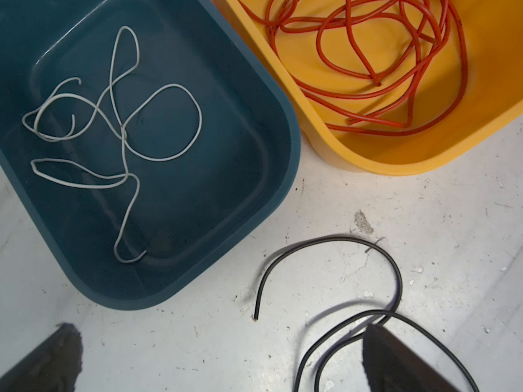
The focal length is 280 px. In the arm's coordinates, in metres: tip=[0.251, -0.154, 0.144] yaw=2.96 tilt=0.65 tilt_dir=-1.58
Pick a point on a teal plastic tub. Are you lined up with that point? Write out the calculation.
Teal plastic tub: at (13, 13)
Spot straight below the gripper: (243, 282)
Gap right in the image ≈ -0.173 m
Gap up in the image ≈ 0.194 m
Image right, in the arm's axes = (cos(yaw), sin(yaw)) = (cos(2.96), sin(2.96)) = (-0.984, 0.181)
Image up, in the arm's axes = (-sin(yaw), cos(yaw)) = (-0.181, -0.984)
Move = gap right × image right + gap up × image up = -0.173 × (-0.984, 0.181) + 0.194 × (-0.181, -0.984) = (0.135, -0.222) m
New position = tip + move = (0.251, -0.154) + (0.135, -0.222) = (0.386, -0.376) m
Distance to move = √(0.135² + (-0.222)²) = 0.260 m
Lined up (within 0.02 m)? 0.260 ≥ 0.02, so no
